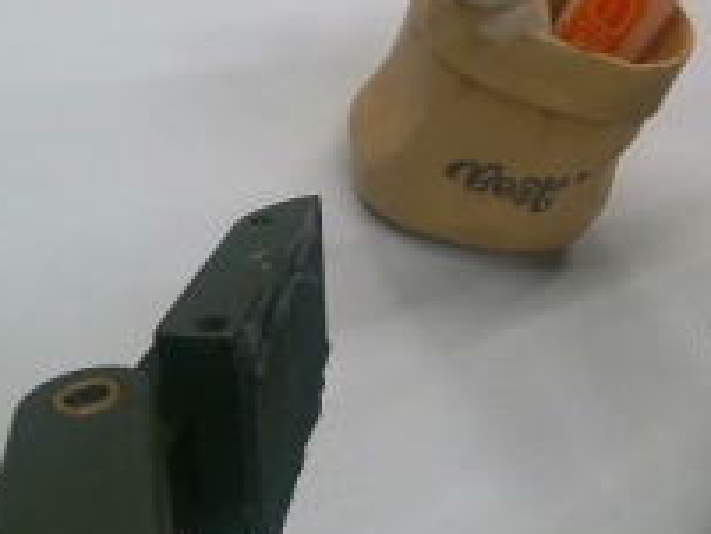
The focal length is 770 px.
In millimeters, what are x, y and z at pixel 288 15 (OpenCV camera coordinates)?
(-25, -98, 301)

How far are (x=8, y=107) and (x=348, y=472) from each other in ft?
0.485

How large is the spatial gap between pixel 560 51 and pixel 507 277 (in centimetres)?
7.7

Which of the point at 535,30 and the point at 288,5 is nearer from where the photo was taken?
the point at 535,30

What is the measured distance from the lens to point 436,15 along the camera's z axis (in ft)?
0.626

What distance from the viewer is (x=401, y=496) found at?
0.182 metres

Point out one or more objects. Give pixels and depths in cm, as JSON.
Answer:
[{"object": "tan pen holder", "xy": [500, 139], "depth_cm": 20.1}]

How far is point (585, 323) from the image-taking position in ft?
0.753

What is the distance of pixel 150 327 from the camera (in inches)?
7.80

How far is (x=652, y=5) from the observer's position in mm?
202

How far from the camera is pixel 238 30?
0.287m

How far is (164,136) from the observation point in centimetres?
24.3

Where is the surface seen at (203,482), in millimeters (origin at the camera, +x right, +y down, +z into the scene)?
(-14, 21, 77)

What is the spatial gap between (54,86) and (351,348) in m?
0.126

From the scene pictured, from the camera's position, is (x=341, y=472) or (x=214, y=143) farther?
(x=214, y=143)

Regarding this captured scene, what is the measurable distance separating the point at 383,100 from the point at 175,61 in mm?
85

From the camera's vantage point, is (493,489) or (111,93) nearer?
(493,489)

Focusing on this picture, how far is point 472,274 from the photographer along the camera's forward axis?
23.3 centimetres
